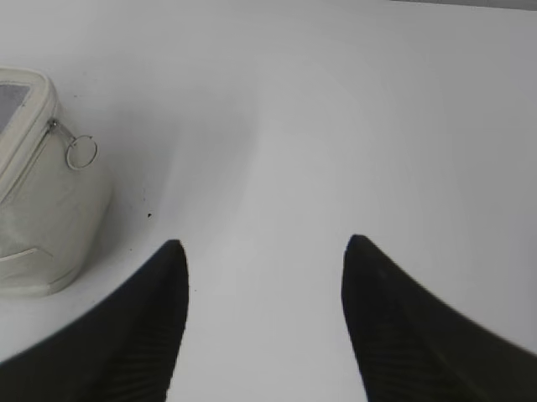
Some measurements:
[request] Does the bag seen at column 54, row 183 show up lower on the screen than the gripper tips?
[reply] no
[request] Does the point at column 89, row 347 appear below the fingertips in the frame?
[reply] yes
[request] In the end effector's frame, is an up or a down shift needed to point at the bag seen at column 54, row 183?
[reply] down
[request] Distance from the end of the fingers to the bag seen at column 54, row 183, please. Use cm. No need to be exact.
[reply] 25
